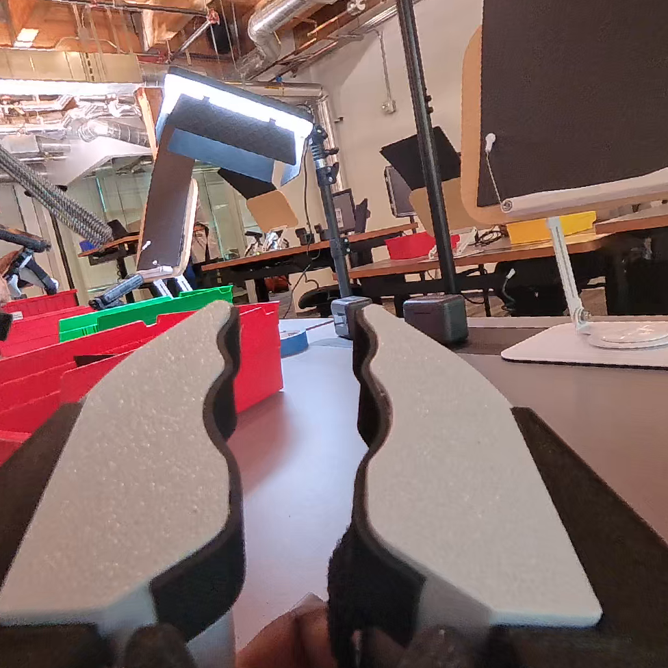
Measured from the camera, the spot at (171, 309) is 99 cm away.
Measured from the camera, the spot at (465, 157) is 67 cm away.
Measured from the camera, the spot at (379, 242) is 299 cm away.
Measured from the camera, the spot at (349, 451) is 43 cm away.
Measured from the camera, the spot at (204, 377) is 10 cm away.
